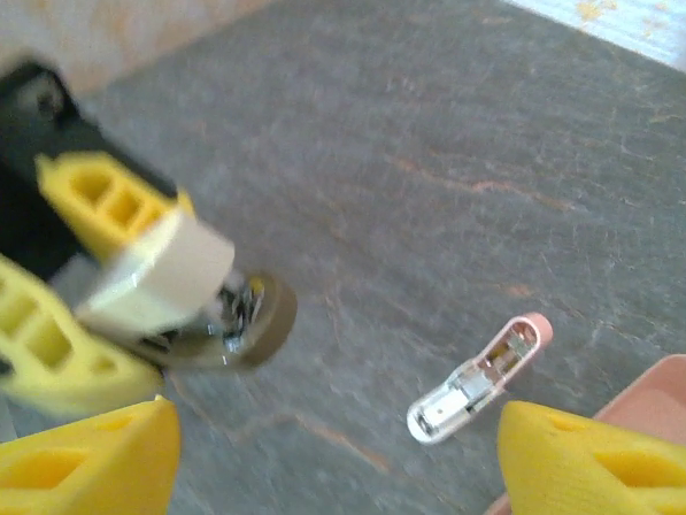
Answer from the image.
**Question:** Please compute the straight-line distance between point (247,132) and point (471,294). (Unit: centimetres) Round it.
**Answer:** 30 centimeters

**Question:** Please compute the straight-line distance between point (621,422) and point (636,8). (Unit: centimetres) Round it.
**Answer:** 45 centimeters

**Question:** Please compute the straight-line distance between point (639,136) and point (303,454). (Unit: centimetres) Round it.
**Answer:** 42 centimeters

**Question:** What distance is point (247,132) from the camera at (centimetres)? Round it.
**Answer:** 49 centimeters

**Question:** quick check: point (636,8) or point (253,27) closer to cam?
**Answer:** Point (636,8)

**Question:** depth of point (303,454)
(Unit: centimetres) Round it.
**Answer:** 30 centimeters

**Question:** Given 20 centimeters, is point (621,422) nearer the camera than that?
**Answer:** No

